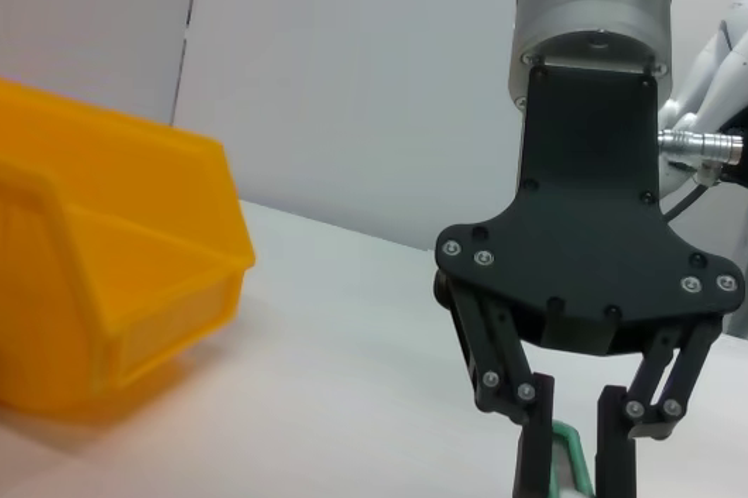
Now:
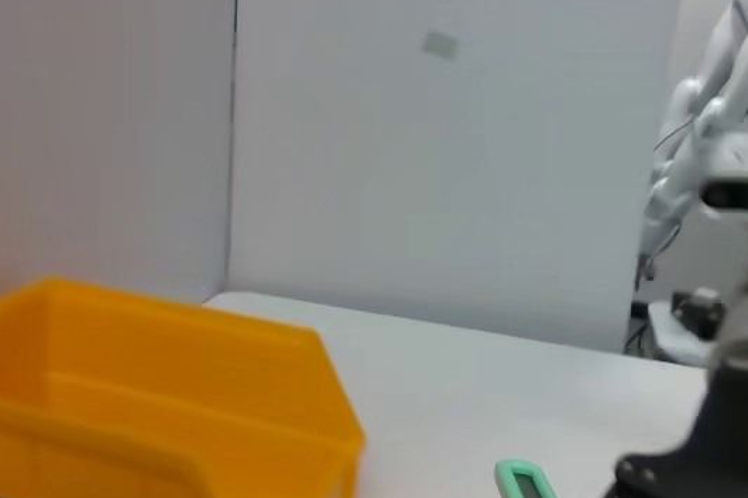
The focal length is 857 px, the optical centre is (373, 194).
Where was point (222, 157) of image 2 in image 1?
[174, 38]
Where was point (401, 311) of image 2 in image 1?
[334, 221]
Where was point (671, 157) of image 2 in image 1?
hidden
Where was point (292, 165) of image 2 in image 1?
[244, 58]
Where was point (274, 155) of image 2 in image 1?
[227, 46]
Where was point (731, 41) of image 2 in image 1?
[714, 66]
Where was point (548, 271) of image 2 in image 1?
[484, 197]
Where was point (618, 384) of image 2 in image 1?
hidden
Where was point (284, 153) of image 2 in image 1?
[238, 44]
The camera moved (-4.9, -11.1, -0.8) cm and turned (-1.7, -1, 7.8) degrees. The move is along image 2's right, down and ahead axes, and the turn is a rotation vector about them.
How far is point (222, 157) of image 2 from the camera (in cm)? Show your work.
Same point in image 1: (174, 38)
Lens distortion: small
With the camera's turn undone = (174, 38) rotated by (1.7, 1, -7.8) degrees = (168, 40)
Disparity in y = 40 - 157 = -117 px
Pixels from centre = 40 - 194 = -154 px
Depth = (focal length * move down - pixels from centre * move ahead) / disparity = (857 * (-11.1) - (-154) * (-0.8)) / (-117) = (-9512.7 - 123.2) / (-117) = -9635.9 / (-117) = 82.4 cm
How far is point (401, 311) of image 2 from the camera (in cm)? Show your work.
Same point in image 1: (334, 221)
Lens distortion: small
With the camera's turn undone = (334, 221) rotated by (1.7, 1, -7.8) degrees = (351, 200)
Disparity in y = 200 - 311 = -111 px
Pixels from centre = 200 - 194 = 6 px
Depth = (focal length * move down - pixels from centre * move ahead) / disparity = (857 * (-11.1) - 6 * (-0.8)) / (-111) = (-9512.7 - (-4.8)) / (-111) = -9507.9 / (-111) = 85.7 cm
